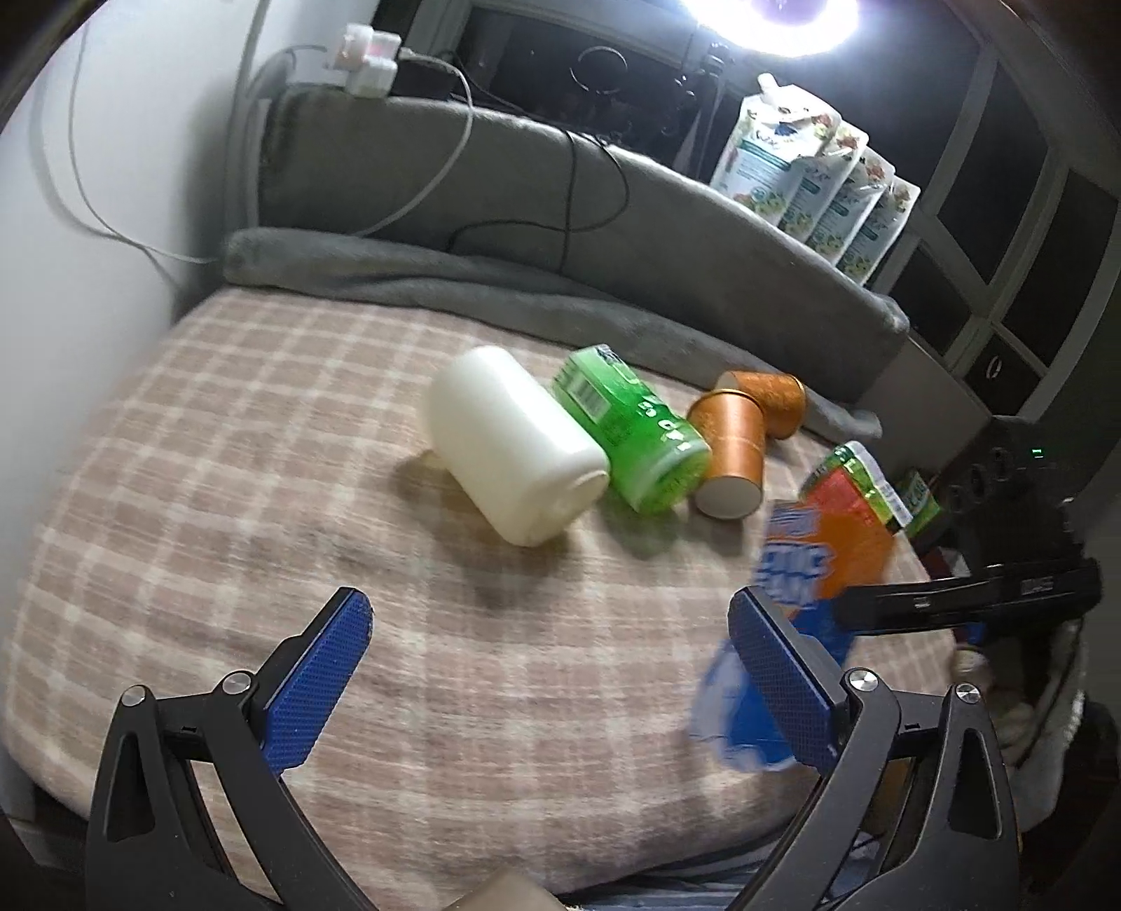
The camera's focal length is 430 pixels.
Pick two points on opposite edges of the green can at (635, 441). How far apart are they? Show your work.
Actual size: about 12.4 cm
Edges: (559, 371), (690, 493)
Apparent size = sqrt((690 - 559)^2 + (493 - 371)^2) = 179 px
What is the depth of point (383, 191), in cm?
32.4
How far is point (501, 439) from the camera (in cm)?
20.4
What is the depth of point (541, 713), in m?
0.173
